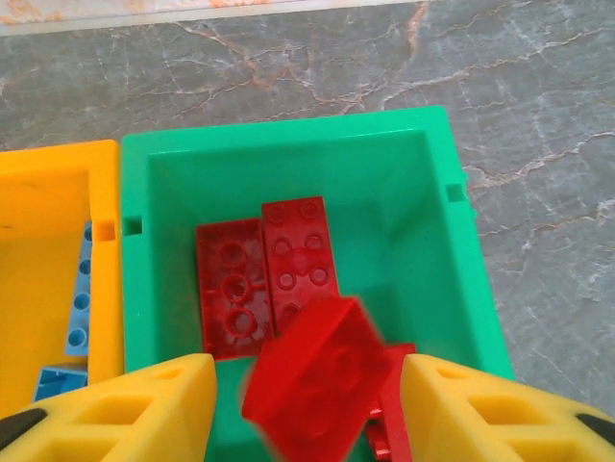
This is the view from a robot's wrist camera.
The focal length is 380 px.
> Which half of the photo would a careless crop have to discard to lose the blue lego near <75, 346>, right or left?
left
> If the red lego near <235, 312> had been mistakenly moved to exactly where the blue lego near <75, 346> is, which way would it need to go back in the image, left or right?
right
